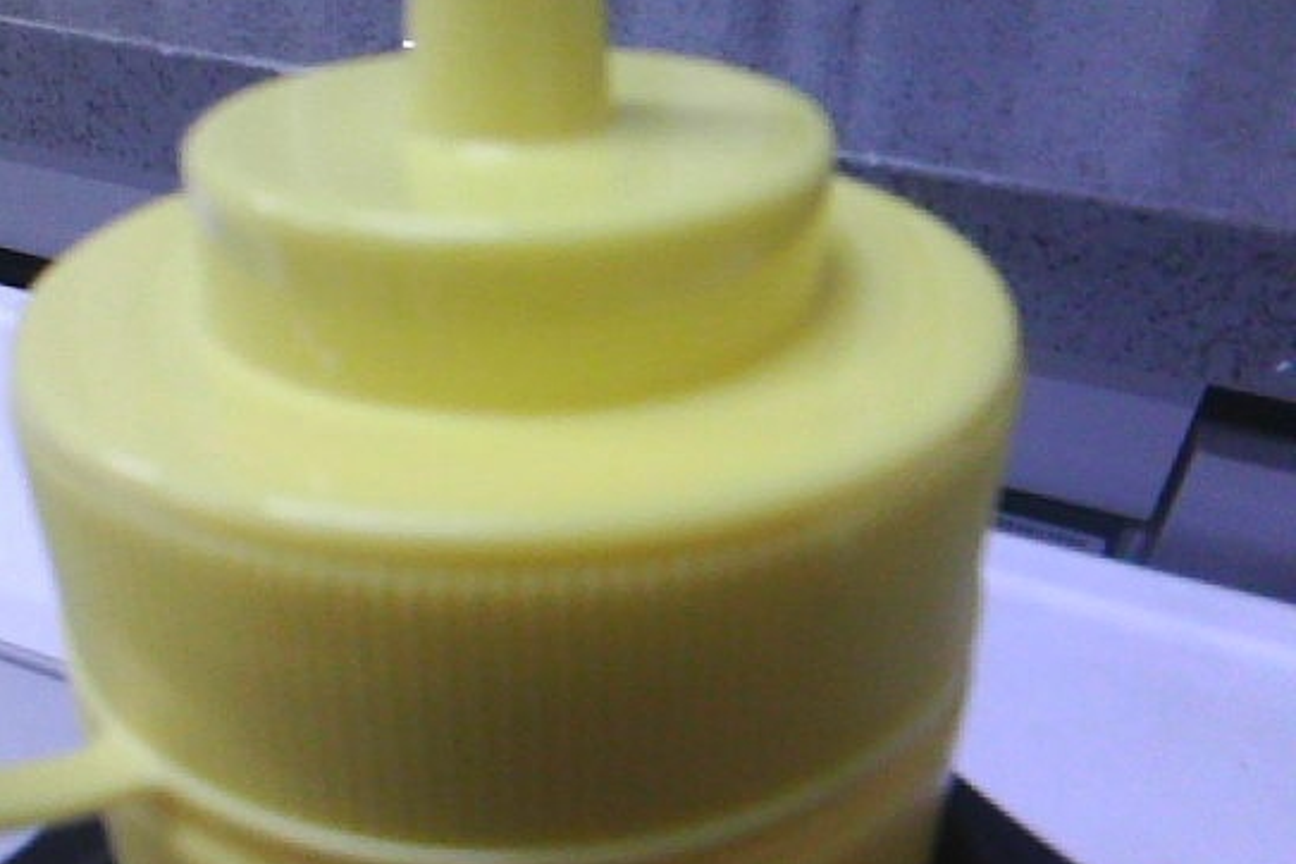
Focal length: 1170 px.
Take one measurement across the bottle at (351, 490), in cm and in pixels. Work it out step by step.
Physical size ≈ 6.7 cm
Endpoints: (25, 310), (936, 812)
Size in pixels = √((936 − 25)² + (812 − 310)²) = 1040 px
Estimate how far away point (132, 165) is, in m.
0.363
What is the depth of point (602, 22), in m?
0.066
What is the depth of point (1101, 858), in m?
0.231
